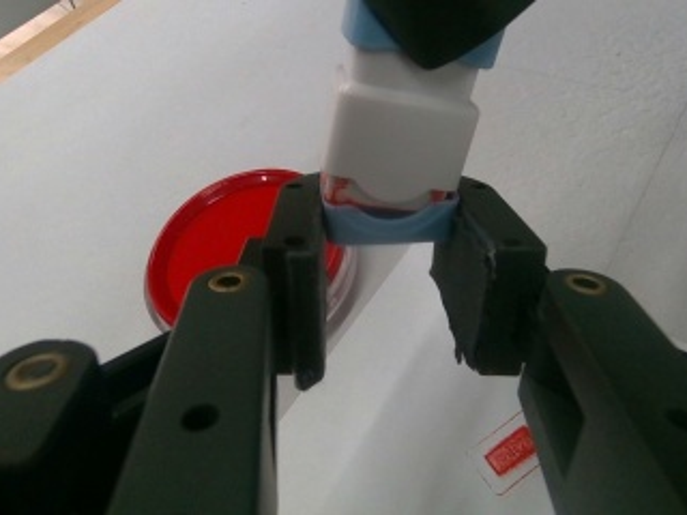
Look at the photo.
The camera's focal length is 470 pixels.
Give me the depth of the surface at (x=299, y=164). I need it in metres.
0.213 metres from the camera.

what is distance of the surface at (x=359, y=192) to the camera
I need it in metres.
Roughly 0.084 metres from the viewpoint.

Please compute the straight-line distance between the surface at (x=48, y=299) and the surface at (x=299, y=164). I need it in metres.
About 0.122 metres.

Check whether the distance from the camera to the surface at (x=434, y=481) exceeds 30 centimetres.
no

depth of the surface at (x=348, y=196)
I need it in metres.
I'd say 0.085 metres.

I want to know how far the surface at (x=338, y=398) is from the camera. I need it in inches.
5.8 inches from the camera.

